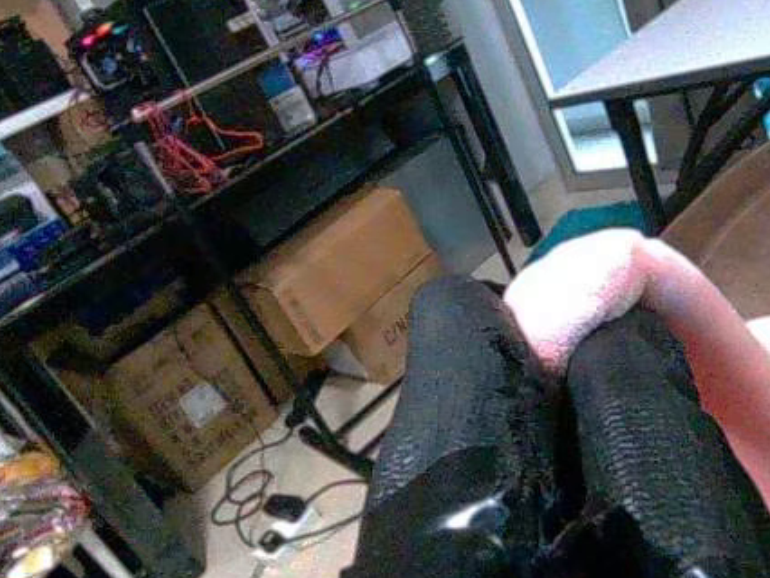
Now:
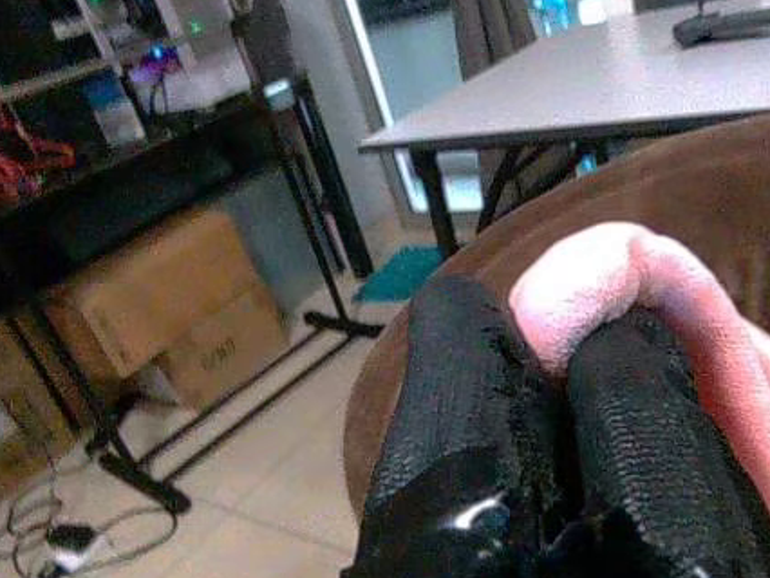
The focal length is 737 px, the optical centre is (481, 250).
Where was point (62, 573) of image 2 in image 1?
[280, 540]
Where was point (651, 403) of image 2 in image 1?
on the gripper
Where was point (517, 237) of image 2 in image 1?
[764, 181]
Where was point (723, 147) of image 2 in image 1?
out of view
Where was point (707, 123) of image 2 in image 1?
out of view
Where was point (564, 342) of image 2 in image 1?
moved
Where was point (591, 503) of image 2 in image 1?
on the gripper
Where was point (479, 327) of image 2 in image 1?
on the gripper
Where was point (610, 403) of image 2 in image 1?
on the gripper
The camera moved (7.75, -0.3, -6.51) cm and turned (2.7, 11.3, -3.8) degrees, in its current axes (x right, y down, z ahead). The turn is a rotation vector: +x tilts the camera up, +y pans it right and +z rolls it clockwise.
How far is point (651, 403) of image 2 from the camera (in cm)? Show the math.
Same point in image 1: it moves with the camera, so can't triangulate
Depth ≈ 6.8 cm
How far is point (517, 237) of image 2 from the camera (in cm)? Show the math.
Same point in image 1: (764, 181)
Lens distortion: small
Corrected for the turn = (764, 181) rotated by (-2.7, -11.3, 3.8) degrees = (609, 232)
Shift in x = 609 − 517 = 92 px
Pixels from centre = 609 − 481 = 128 px
Depth = (focal length × move right − pixels from centre × move ahead) / shift = (737 × 7.75 − 128 × (-6.51)) / 92 = (5711.75 − (-833.28)) / 92 = 6545.03 / 92 = 71.1 cm
